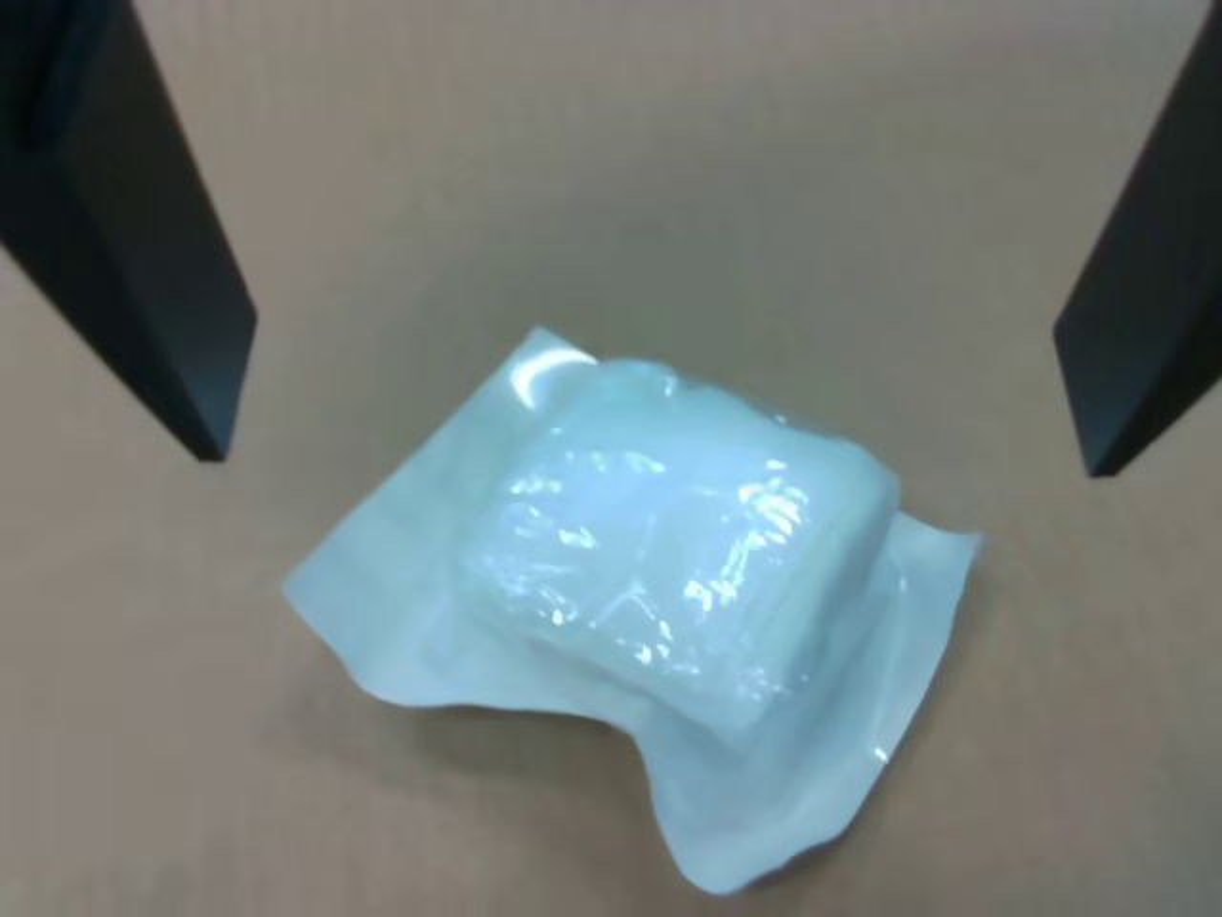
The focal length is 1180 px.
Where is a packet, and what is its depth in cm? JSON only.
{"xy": [667, 595], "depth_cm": 15.2}
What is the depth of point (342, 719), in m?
0.18
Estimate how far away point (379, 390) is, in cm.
20.9
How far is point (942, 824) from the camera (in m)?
0.17
